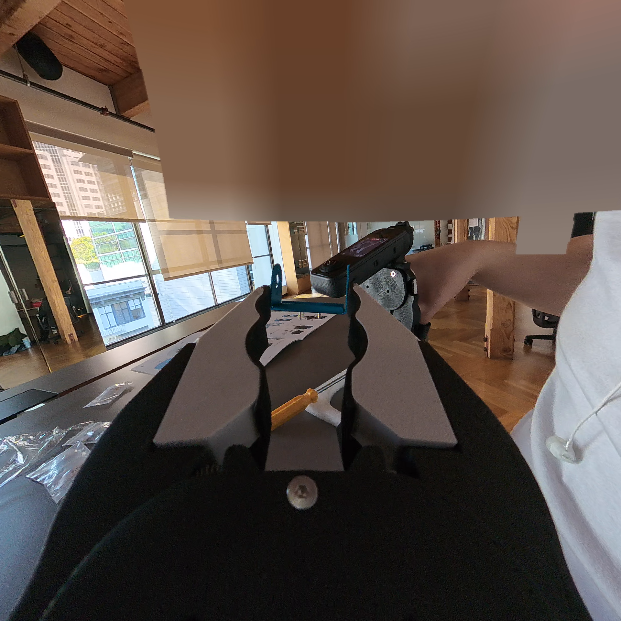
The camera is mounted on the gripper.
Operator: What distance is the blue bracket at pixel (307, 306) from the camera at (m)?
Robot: 0.144 meters.
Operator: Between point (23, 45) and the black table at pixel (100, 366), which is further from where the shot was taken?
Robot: Point (23, 45).
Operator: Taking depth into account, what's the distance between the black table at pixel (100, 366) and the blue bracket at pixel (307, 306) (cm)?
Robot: 63.7 centimeters.
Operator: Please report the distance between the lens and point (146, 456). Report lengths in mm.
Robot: 60 millimeters.
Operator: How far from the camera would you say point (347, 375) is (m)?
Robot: 0.080 meters.
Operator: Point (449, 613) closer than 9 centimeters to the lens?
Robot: Yes.
